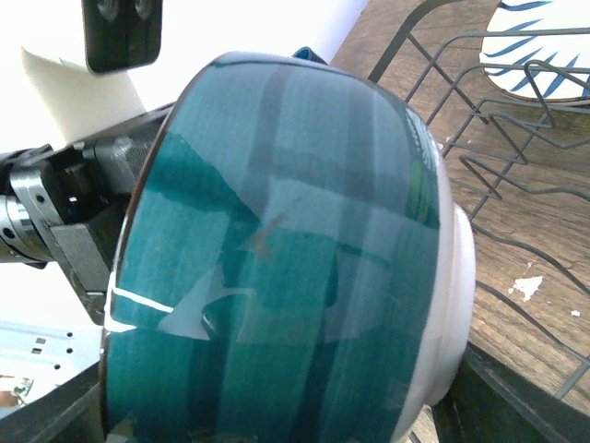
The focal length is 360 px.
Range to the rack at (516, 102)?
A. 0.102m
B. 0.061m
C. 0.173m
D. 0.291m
D. 0.291m
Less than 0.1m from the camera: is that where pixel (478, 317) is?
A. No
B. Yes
A. No
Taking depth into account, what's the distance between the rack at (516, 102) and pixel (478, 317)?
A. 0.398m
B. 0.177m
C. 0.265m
B. 0.177m
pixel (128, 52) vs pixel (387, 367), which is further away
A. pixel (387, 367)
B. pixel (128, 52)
B. pixel (128, 52)
